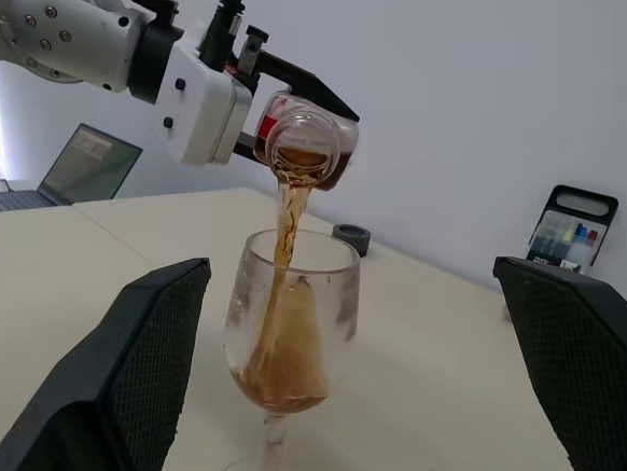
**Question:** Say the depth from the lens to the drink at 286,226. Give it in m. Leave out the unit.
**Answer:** 0.231

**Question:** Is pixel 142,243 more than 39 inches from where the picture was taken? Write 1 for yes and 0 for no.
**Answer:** 0

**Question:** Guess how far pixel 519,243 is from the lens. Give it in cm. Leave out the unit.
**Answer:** 64.5

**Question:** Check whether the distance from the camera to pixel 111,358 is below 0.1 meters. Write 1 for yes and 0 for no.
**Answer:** 1

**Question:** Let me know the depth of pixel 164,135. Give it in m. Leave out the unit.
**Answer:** 0.215

